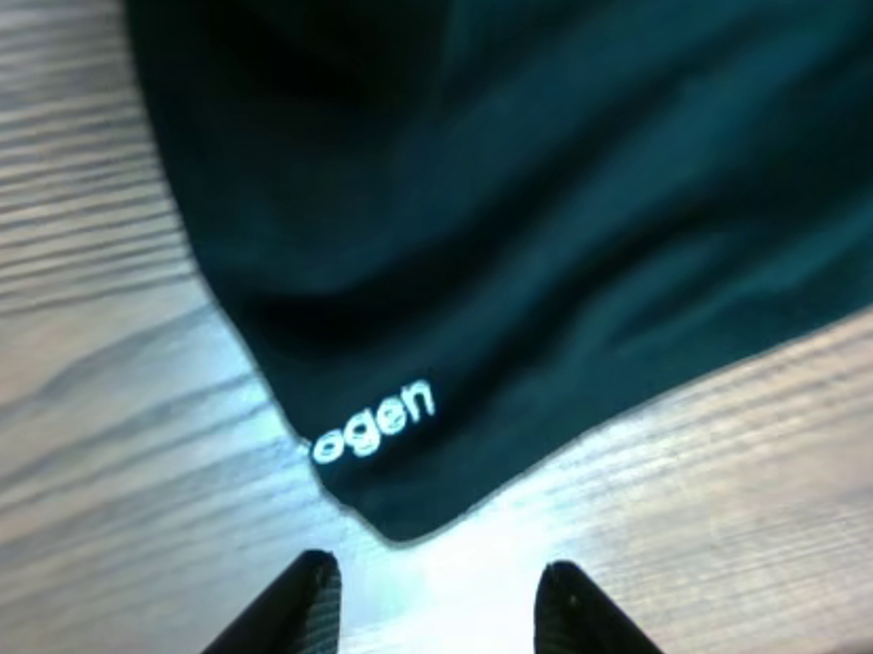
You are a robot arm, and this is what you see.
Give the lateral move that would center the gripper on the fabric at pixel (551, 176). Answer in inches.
right 0.8
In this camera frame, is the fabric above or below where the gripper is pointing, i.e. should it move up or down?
up
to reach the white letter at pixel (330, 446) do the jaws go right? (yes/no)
no
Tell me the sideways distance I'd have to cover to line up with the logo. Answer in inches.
left 0.5
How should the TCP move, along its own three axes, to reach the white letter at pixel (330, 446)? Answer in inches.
left 1.0 / down 0.8 / forward 2.5
